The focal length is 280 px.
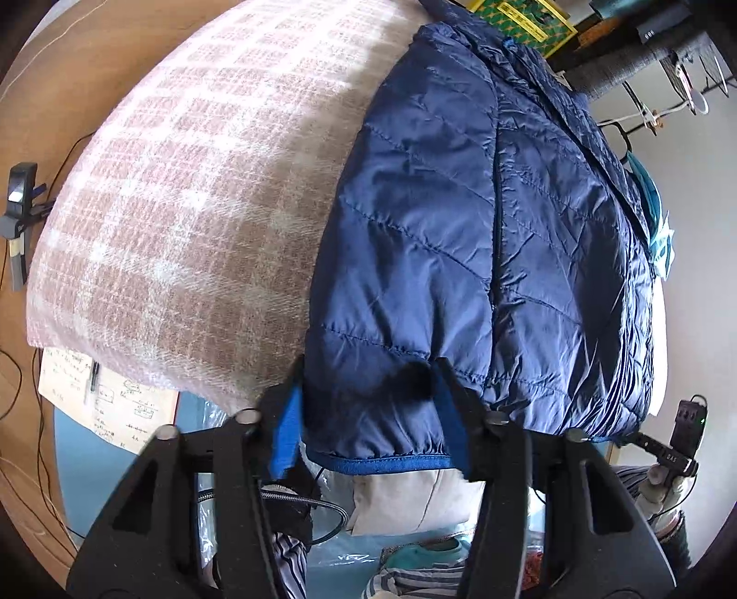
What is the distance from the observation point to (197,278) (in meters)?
0.12

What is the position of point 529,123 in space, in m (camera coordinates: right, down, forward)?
(0.158, -0.167, 0.211)

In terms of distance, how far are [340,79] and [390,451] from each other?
23.2cm

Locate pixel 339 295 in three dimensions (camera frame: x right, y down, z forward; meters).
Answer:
(-0.012, 0.000, 0.112)

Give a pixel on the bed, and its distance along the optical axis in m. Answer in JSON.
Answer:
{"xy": [184, 184], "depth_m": 0.120}

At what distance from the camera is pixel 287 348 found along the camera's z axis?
122mm

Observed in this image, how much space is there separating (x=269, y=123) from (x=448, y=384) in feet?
0.55

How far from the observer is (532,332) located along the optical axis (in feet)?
0.48

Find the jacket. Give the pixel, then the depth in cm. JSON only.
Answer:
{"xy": [461, 221], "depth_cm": 15.0}

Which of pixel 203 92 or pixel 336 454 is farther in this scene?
pixel 203 92

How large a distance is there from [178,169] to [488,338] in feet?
0.62

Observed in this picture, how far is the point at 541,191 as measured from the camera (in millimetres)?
189

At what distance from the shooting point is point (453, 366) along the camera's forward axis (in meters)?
0.12

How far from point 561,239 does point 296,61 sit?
24.6 centimetres

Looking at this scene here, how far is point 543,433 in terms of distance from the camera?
67 millimetres

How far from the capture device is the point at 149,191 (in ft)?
0.37

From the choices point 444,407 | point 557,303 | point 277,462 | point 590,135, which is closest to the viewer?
point 277,462

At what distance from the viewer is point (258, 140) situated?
0.14 meters

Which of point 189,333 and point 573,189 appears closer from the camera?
point 189,333
